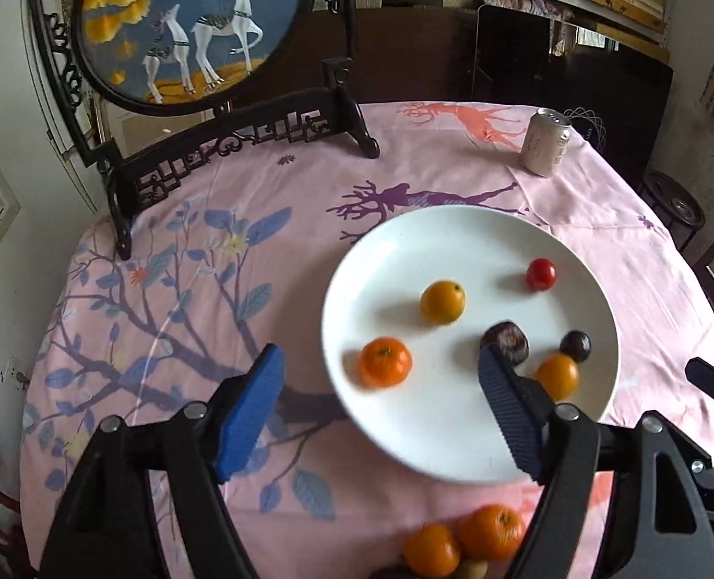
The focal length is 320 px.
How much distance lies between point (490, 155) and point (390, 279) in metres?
0.285

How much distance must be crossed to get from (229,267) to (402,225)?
0.183 meters

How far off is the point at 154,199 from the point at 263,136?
0.186m

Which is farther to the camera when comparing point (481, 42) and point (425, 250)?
point (481, 42)

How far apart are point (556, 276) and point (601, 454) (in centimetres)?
25.8

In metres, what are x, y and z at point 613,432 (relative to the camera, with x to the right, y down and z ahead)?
(0.069, 0.042, 0.061)

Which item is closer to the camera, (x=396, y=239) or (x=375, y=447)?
(x=375, y=447)

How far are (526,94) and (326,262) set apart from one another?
1.065 meters

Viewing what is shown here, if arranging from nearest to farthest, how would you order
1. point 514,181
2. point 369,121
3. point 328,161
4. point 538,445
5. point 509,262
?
1. point 538,445
2. point 509,262
3. point 514,181
4. point 328,161
5. point 369,121

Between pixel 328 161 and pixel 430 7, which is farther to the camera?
pixel 430 7

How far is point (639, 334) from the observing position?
23.4cm

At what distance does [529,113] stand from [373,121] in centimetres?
33.5

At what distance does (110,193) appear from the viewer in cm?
31.4

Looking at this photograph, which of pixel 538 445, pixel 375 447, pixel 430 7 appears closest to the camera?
pixel 538 445

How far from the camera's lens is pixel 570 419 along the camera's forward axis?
0.211ft

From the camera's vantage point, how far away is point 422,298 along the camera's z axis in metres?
0.252

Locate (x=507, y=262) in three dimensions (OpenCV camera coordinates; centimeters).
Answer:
(15.0, -2.5, 29.5)

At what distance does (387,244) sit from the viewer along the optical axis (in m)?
0.292

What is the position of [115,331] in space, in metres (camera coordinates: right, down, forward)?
(-0.272, 0.054, 0.283)

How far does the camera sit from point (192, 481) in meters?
0.054

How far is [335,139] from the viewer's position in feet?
1.486

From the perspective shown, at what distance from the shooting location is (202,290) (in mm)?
306

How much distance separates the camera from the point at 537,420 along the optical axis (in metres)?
0.069
